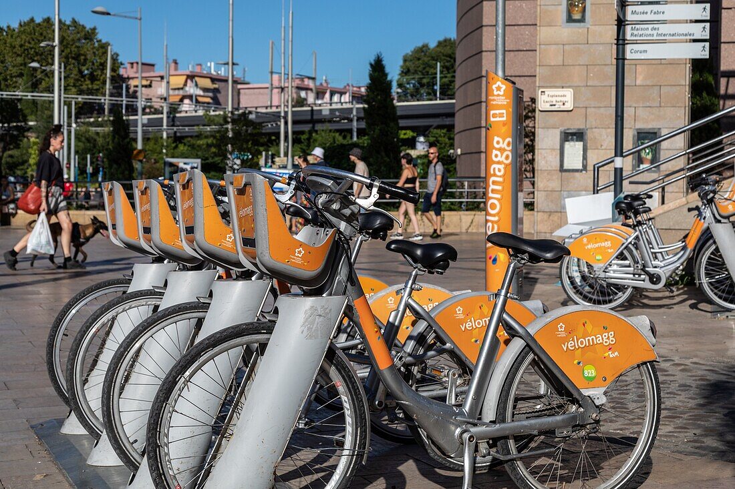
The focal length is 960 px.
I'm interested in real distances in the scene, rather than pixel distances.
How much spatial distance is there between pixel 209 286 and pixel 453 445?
147cm

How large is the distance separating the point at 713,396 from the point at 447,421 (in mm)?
2852

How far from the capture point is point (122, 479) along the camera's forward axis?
429 centimetres

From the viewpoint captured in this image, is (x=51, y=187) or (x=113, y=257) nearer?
(x=51, y=187)

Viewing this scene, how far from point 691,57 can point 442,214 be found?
11652 millimetres

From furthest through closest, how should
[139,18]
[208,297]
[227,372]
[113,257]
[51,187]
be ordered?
[139,18] → [113,257] → [51,187] → [208,297] → [227,372]

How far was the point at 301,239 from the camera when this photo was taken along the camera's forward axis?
400 cm

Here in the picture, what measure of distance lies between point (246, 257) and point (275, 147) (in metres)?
70.8

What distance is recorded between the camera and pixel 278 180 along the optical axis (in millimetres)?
3713

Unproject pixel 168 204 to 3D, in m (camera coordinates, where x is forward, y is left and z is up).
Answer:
(4.85, 1.01, 0.20)

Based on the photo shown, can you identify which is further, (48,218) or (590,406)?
(48,218)

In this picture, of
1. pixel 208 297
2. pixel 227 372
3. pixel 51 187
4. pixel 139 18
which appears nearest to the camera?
pixel 227 372

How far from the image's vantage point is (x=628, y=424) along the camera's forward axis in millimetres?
4387

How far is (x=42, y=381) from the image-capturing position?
6.34 meters

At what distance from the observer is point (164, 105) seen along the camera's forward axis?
78.6 metres

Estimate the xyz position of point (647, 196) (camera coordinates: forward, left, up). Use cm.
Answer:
(981, -287, 49)

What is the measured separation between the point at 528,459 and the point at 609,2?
13.9 meters

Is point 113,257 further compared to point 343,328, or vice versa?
point 113,257

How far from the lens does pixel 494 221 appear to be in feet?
27.2

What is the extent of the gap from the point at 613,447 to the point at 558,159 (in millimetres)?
13213

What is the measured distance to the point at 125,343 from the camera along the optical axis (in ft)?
13.4

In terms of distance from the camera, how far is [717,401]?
577 cm

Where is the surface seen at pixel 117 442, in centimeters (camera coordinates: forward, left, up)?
(413, 108, -86)
